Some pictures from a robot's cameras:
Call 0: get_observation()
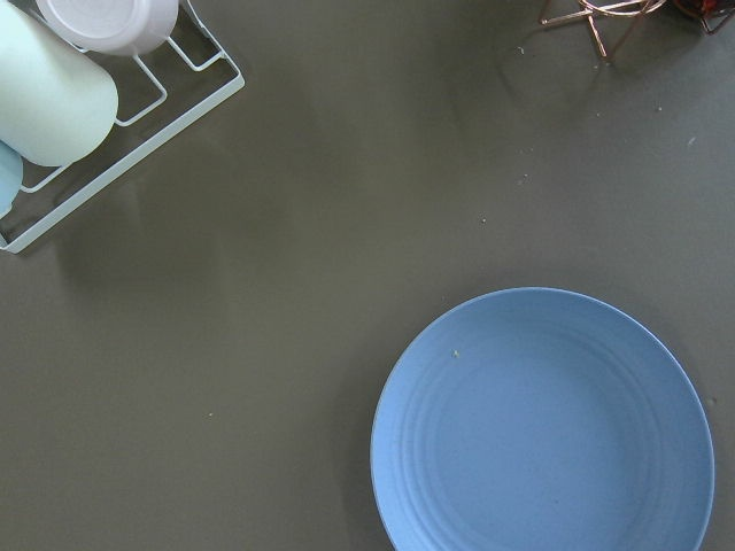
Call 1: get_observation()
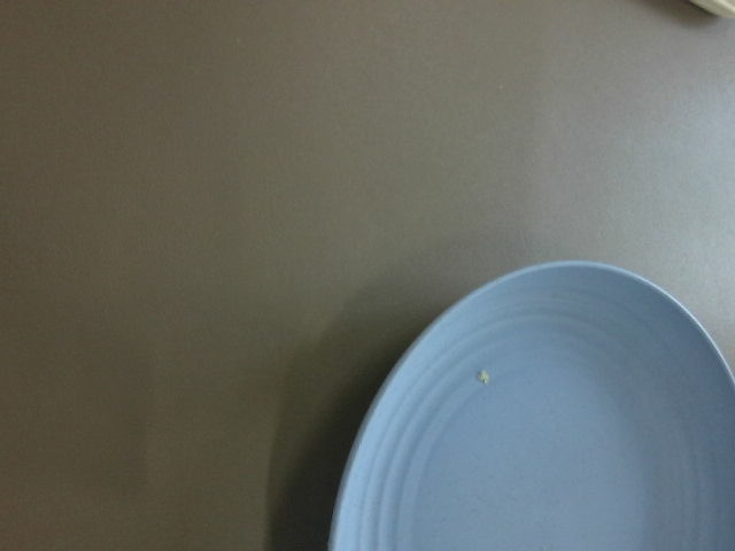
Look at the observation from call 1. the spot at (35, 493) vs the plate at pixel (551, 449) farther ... The plate at pixel (551, 449)
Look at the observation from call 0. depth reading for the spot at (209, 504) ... 14.9 inches
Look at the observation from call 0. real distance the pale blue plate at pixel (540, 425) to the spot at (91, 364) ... 13.0 inches
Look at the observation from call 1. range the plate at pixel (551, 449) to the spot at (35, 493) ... 8.1 inches
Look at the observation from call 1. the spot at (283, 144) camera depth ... 8.2 inches
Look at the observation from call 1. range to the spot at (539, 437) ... 9.6 inches
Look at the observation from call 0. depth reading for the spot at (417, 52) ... 17.1 inches
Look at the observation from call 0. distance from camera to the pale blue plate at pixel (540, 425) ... 14.9 inches
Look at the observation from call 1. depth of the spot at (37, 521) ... 6.5 inches
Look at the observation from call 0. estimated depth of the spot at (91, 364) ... 15.6 inches
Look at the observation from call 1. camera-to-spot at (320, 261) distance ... 8.3 inches
